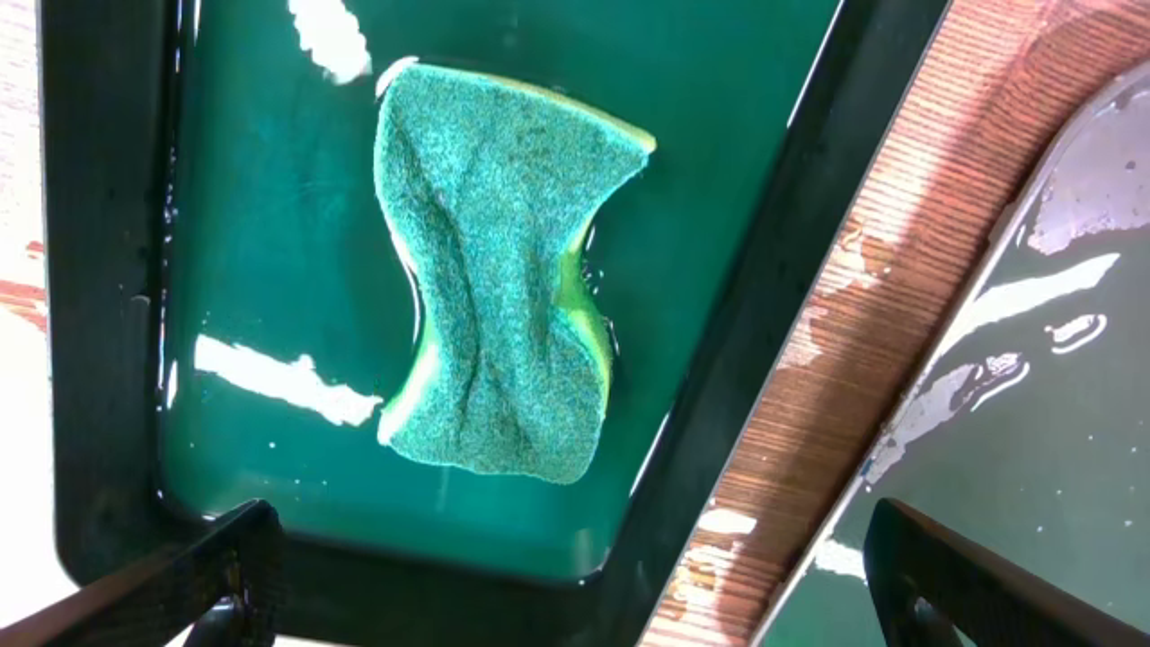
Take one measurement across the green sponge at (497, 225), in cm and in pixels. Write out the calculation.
Real span ≈ 11.0 cm
Endpoints: (452, 465), (524, 84)
Apparent span = √((524 - 452)² + (465 - 84)²) = 388 px
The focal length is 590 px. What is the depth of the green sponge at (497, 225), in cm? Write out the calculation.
Depth = focal length · real span / apparent span = 590 · 11.0 / 388 = 16.7 cm
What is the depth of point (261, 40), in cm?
15.9
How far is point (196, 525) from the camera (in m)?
0.214
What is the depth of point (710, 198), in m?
0.184
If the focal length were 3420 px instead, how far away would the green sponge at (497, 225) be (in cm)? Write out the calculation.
Depth = focal length · real span / apparent span = 3420 · 11.0 / 388 = 97.0 cm
